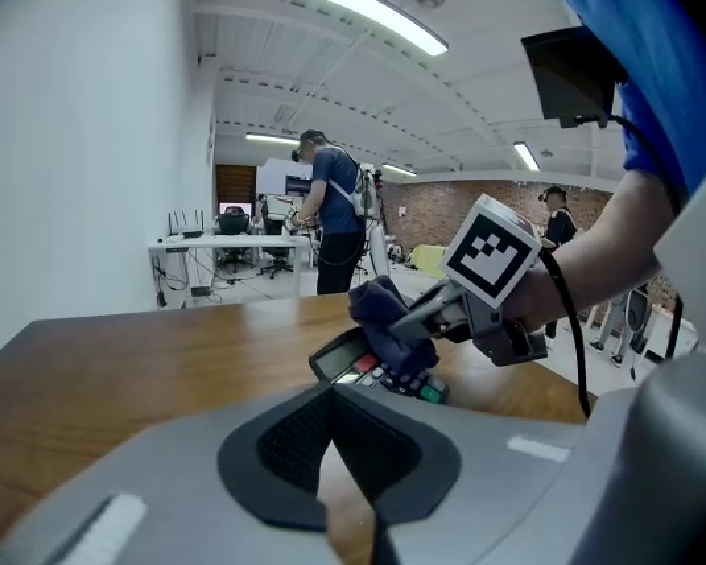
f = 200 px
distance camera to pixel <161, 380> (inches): 6
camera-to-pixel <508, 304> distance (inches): 6
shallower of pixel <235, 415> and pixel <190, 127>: pixel <235, 415>
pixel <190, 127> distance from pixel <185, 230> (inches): 42
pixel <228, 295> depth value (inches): 71
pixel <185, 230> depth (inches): 43
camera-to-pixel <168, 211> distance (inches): 40
